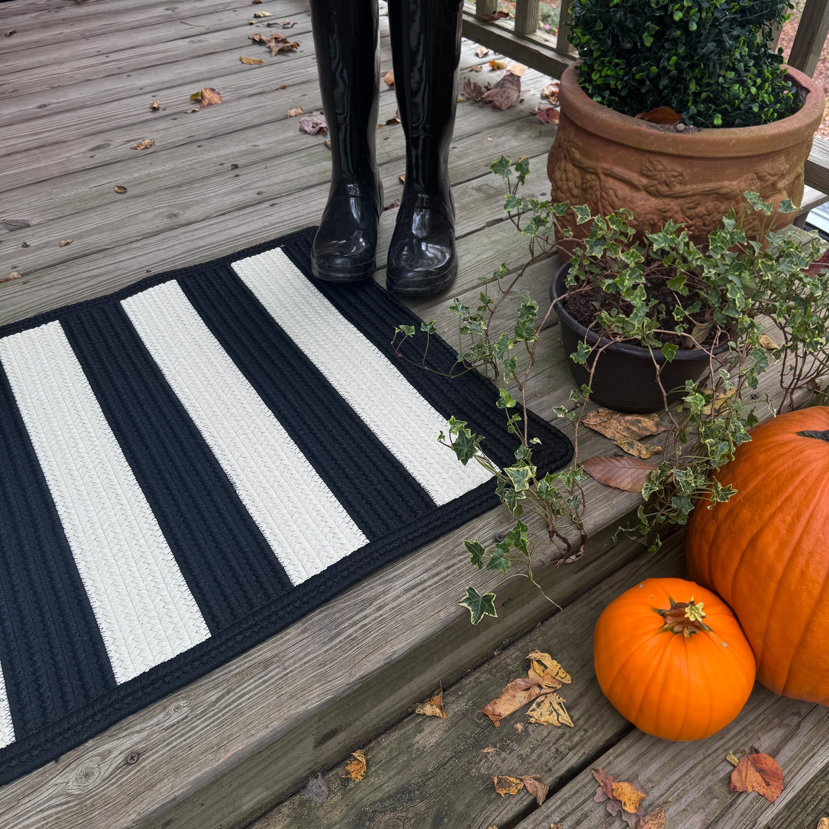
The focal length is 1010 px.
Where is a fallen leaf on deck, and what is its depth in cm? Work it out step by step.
Location: (622, 424)
Opposite edges: (581, 421), (664, 427)
Size in the image = √((664 - 581)² + (427 - 421)²) = 83 px
Real size ≈ 11.7 cm
Distance = focal length × real size / size in the image = 1010 × 11.7 / 83 = 142.4 cm
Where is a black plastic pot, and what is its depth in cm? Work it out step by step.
Location: (626, 364)
Opposite edges: (549, 297), (680, 393)
Size in the image = √((680 - 549)² + (393 - 297)²) = 162 px
Real size ≈ 22.3 cm
Distance = focal length × real size / size in the image = 1010 × 22.3 / 162 = 139.0 cm
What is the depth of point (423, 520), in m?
1.321
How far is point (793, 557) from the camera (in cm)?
119.2
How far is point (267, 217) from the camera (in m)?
1.844
